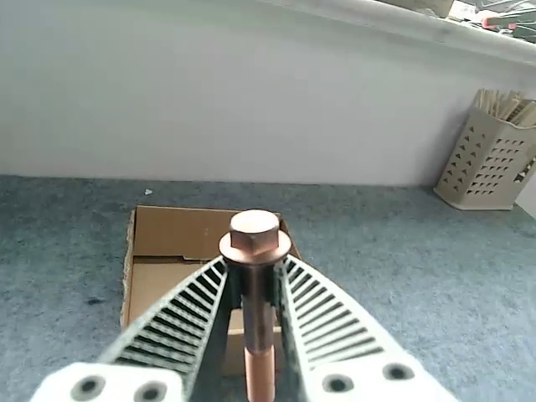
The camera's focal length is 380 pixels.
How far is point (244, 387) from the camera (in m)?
0.291
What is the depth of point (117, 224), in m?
0.417
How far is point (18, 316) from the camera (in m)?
0.299
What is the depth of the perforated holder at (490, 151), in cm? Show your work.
Physical span ≈ 15.2 cm
Edges: (471, 209), (511, 124)
Span in the image = √((511 − 471)² + (209 − 124)²) = 94 px
Depth = focal length × physical span ÷ span in the image = 380 × 15.2 ÷ 94 = 61.4 cm
